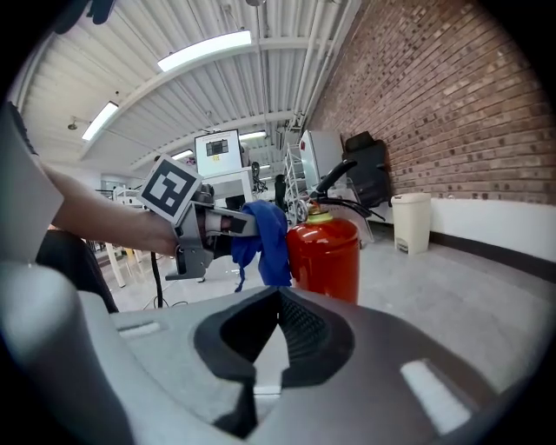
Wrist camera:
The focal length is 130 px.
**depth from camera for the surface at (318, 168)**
I'd say 69 inches.

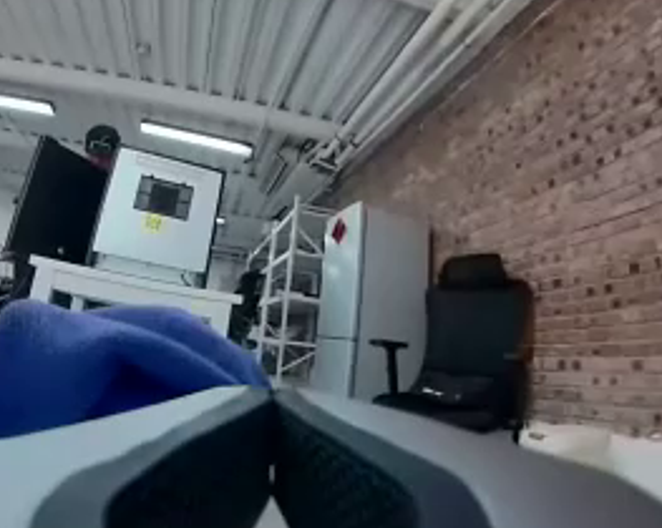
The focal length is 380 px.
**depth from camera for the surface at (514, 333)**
I'd say 67 inches.

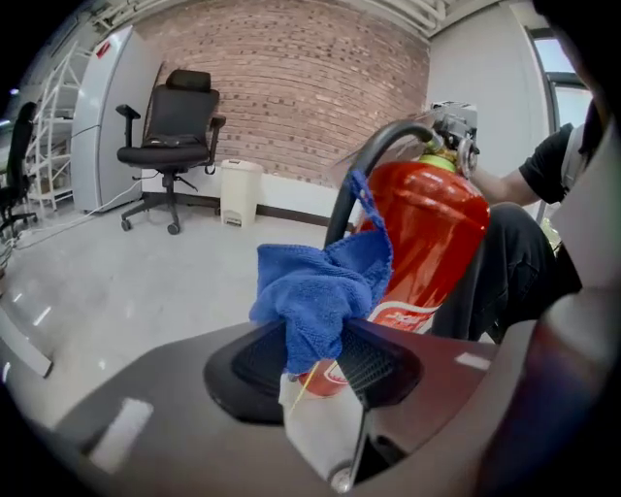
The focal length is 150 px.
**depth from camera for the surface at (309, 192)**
I'd say 48 inches.

